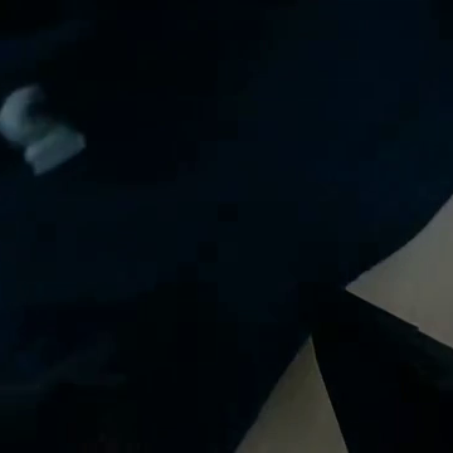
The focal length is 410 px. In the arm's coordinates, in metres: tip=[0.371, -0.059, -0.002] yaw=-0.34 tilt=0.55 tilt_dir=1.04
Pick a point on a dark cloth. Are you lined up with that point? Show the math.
Dark cloth: at (291, 121)
Where the gripper would land: (258, 301)
Error right in the picture ≈ 0.008 m
Error up in the picture ≈ 0.049 m
Picture right, in the arm's axes = (cos(yaw), sin(yaw)) = (cos(-0.34), sin(-0.34)) = (0.943, -0.333)
Picture up, in the arm's axes = (-sin(yaw), cos(yaw)) = (0.333, 0.943)
Move = error right * picture right + error up * picture up = 0.008 * (0.943, -0.333) + 0.049 * (0.333, 0.943) = (0.024, 0.044) m
Target = tip + move = (0.371, -0.059) + (0.024, 0.044) = (0.395, -0.015) m
Length of the move = sqrt(0.024^2 + 0.044^2) = 0.050 m
Lined up (within 0.02 m)? 0.050 >= 0.02, so no
